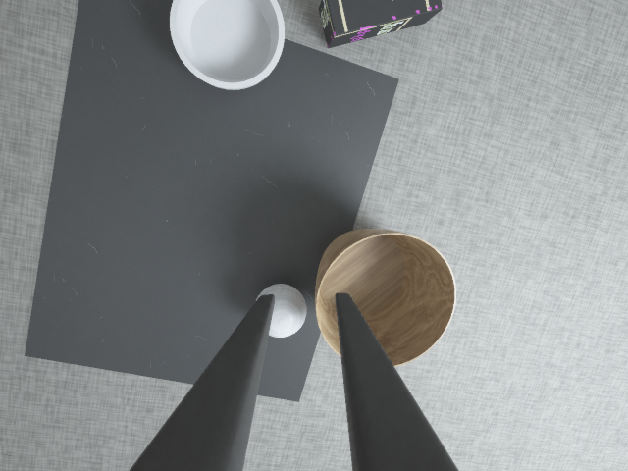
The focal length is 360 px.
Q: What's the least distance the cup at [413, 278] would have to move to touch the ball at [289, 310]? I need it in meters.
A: 0.011 meters
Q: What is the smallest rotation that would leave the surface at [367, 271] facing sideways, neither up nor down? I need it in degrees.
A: 90 degrees
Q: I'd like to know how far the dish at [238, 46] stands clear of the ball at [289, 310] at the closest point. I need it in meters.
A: 0.138 meters
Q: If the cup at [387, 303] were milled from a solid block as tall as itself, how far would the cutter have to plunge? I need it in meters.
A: 0.062 meters
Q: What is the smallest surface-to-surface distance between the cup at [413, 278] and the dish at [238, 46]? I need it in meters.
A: 0.117 meters
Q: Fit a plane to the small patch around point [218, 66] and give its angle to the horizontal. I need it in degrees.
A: 0 degrees
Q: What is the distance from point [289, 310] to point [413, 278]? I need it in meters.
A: 0.101 meters
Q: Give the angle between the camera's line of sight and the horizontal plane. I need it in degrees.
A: 75 degrees
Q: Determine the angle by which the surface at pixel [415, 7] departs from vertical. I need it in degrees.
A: 90 degrees
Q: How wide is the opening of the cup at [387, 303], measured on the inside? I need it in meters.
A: 0.090 meters
